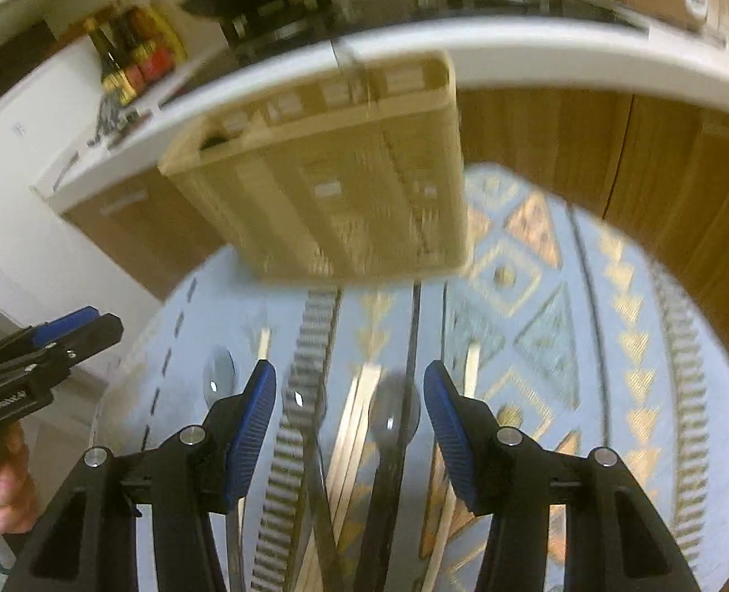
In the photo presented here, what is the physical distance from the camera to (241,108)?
214 mm

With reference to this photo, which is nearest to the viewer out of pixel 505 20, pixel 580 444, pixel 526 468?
pixel 526 468

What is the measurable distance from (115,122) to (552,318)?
584 mm

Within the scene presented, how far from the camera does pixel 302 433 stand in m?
0.224

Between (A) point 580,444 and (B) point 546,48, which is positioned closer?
(A) point 580,444

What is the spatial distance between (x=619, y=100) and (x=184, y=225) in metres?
0.688

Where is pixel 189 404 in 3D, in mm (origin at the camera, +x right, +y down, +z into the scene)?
(-152, 96, 262)

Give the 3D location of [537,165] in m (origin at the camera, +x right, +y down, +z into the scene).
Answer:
(0.227, -0.168, 0.384)

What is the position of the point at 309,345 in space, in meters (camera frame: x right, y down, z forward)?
(-0.042, 0.038, 0.259)

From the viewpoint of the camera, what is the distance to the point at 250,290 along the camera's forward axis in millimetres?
307

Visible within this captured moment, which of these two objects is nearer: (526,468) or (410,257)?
(526,468)

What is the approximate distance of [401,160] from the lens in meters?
0.164

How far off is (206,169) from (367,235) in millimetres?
111

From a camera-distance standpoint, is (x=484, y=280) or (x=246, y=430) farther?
(x=484, y=280)

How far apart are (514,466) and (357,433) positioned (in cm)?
15.9

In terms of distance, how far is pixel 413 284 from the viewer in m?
0.259

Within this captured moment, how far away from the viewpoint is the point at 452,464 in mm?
86

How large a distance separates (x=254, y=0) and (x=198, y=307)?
1.627ft

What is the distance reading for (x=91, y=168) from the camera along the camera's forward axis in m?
0.401

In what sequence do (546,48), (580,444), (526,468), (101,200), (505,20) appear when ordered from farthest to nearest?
(101,200), (505,20), (546,48), (580,444), (526,468)

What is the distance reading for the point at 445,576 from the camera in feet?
0.490

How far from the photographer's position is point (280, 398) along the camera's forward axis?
9.55 inches

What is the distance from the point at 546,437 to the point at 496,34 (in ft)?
1.184
